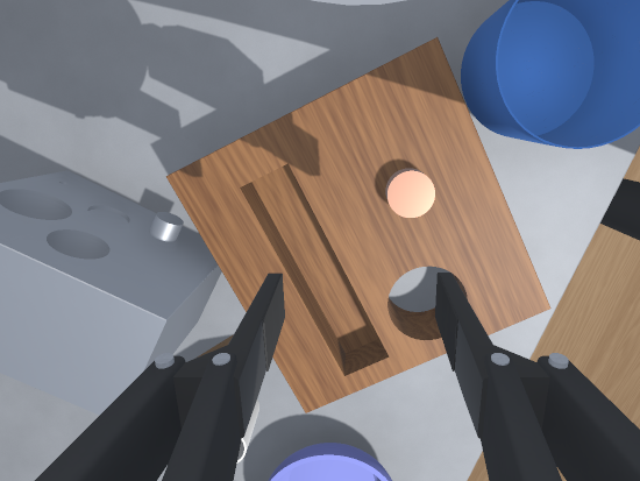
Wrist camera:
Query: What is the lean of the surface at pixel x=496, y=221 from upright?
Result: 90°.
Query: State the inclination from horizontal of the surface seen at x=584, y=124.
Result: 89°.
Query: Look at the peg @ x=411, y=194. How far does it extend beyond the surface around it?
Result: 0.5 inches.
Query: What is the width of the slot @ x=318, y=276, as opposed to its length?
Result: 1.4 inches.
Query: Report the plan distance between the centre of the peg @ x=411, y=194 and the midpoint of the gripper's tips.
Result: 1.6 inches.
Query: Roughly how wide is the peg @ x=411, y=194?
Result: 1.1 inches.
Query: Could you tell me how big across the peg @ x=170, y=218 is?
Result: 0.7 inches.
